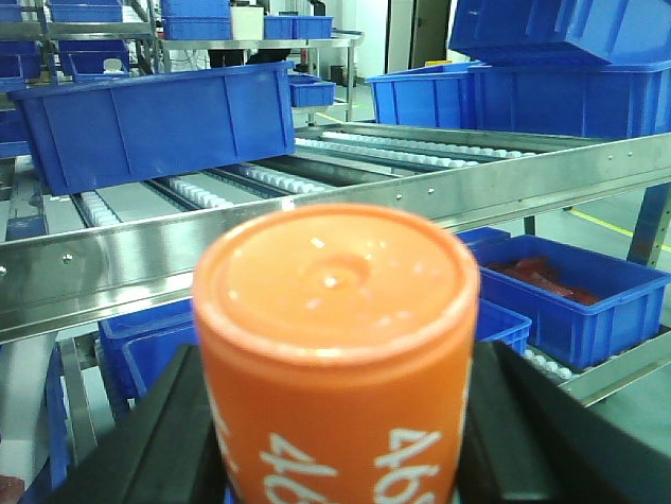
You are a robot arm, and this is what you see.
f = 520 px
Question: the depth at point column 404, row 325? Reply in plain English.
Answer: Point column 404, row 325 sits about 7.4 cm away.

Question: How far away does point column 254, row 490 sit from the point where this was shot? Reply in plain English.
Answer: Looks like 8.6 cm.

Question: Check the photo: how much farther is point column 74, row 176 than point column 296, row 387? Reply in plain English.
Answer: Around 78.5 cm deeper.

